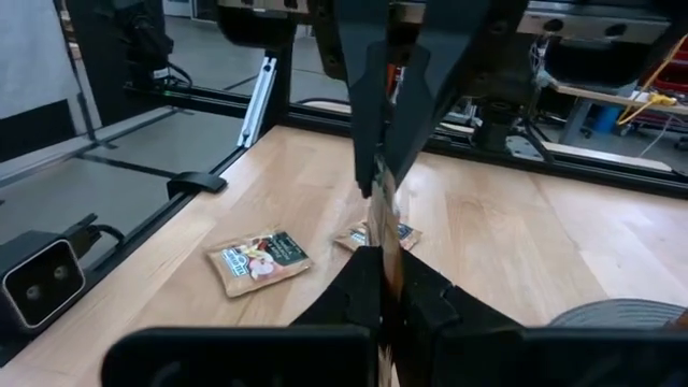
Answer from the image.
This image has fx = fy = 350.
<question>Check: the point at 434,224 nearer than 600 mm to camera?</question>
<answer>Yes</answer>
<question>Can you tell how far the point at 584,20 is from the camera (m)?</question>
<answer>Around 0.121 m</answer>
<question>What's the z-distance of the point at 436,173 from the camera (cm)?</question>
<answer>Around 50.8 cm</answer>
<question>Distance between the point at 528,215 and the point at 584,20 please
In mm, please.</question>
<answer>Around 356 mm</answer>
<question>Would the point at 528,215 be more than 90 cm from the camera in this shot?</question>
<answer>No</answer>
